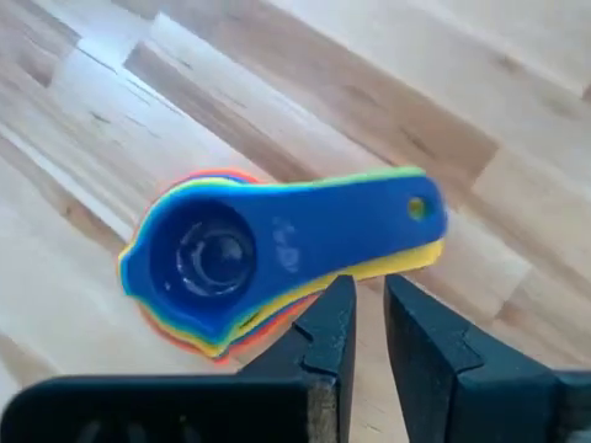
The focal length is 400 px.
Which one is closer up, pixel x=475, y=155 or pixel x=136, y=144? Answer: Pixel x=475, y=155.
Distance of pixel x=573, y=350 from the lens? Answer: 19.0 cm.
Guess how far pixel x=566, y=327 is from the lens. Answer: 19.1 cm.
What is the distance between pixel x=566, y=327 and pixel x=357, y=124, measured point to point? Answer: 15.7 cm.
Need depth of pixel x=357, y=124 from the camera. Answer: 23.1 cm.
